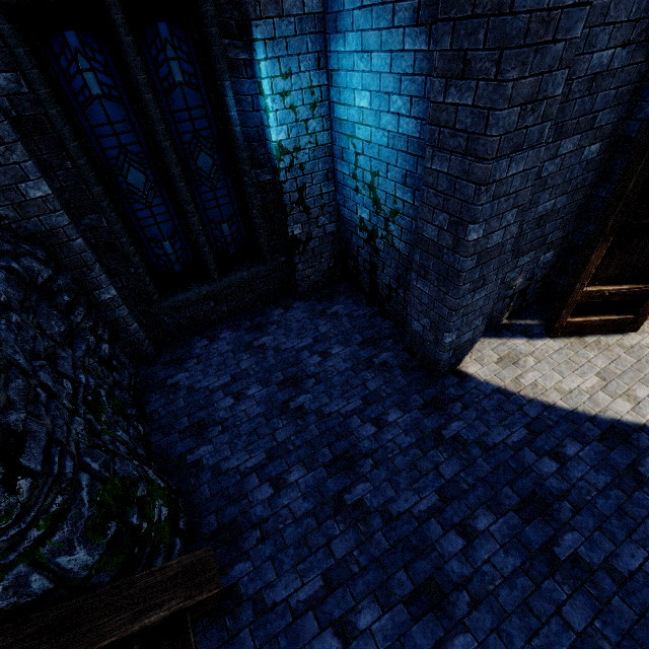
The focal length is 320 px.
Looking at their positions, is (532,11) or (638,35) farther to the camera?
(638,35)

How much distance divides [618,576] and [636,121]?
503 cm

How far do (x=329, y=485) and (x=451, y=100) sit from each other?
4159 millimetres

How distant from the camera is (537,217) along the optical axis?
427 centimetres

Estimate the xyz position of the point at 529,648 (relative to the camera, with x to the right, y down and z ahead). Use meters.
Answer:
(1.73, 2.73, 2.74)

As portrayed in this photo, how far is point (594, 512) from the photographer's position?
3.41 m

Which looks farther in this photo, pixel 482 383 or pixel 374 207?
pixel 374 207

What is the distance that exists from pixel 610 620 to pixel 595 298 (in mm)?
3757

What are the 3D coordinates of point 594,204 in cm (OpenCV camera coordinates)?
(389, -173, 467)

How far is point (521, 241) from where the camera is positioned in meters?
4.41

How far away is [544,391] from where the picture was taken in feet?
14.8

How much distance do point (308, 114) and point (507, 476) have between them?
5.44 meters

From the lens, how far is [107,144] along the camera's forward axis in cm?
429

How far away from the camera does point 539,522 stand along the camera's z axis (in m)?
3.39

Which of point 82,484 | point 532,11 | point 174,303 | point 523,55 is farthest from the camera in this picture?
point 174,303

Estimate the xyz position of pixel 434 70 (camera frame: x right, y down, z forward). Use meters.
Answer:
(0.99, -2.28, 2.92)

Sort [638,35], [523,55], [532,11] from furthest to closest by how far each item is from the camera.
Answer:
[638,35] → [523,55] → [532,11]

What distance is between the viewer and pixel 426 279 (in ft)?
13.6

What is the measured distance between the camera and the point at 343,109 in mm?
4730

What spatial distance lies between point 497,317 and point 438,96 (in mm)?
3615

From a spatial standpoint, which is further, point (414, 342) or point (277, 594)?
point (414, 342)

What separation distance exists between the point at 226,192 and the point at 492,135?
4.07 meters

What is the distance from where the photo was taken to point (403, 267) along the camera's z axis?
4.98 meters
